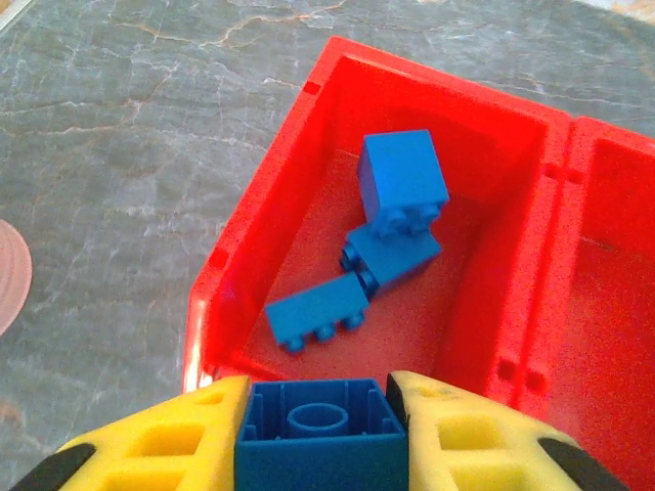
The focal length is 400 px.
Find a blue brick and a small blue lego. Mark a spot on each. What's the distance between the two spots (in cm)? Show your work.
Blue brick: pixel (383, 261), depth ≈ 20.0 cm
Small blue lego: pixel (314, 311), depth ≈ 19.2 cm
Difference across the image ≈ 4.1 cm
Depth difference = 20.0 - 19.2 = 0.8 cm
Distance = √(difference across the image² + depth difference²) = √(4.1² + 0.8²) = 4.2 cm
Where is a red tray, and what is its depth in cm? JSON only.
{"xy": [481, 322], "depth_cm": 17.1}
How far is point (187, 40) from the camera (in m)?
0.30
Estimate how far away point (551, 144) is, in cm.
17.7
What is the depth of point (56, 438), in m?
0.20
